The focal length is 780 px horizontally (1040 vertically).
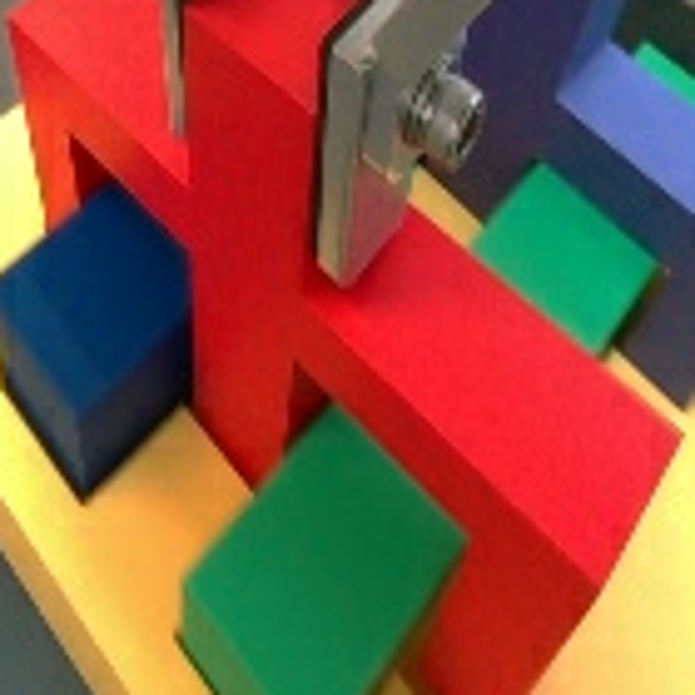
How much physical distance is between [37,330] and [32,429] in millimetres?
33

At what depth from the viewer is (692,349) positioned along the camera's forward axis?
22.4 cm

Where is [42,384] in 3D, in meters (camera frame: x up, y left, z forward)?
(-0.007, 0.070, 0.171)

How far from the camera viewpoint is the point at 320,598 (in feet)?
0.517

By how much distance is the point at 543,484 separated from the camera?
135 millimetres

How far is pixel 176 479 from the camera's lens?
0.632ft

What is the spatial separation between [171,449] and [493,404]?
9.0cm

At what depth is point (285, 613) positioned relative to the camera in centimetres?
15.5

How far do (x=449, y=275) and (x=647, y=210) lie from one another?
0.278ft

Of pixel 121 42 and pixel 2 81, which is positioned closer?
pixel 121 42

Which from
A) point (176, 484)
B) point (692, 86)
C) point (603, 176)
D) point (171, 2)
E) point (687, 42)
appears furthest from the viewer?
point (687, 42)

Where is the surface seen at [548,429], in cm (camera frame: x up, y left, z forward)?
(-1.1, -3.4, 14.0)

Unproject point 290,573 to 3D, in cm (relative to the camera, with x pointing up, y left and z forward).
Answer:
(-3.5, 1.2, 15.9)

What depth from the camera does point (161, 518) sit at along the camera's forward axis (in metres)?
0.187

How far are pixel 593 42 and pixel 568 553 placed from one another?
0.422ft

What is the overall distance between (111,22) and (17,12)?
0.074ft

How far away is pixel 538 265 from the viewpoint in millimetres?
209

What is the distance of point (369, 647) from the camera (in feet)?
0.510

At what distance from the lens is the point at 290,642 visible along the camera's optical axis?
0.501ft

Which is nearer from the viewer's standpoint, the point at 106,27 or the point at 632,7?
the point at 106,27

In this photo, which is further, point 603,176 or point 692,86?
point 692,86

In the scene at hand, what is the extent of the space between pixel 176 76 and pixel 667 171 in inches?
5.21

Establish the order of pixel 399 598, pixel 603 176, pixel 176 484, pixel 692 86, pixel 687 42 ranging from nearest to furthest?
pixel 399 598
pixel 176 484
pixel 603 176
pixel 692 86
pixel 687 42
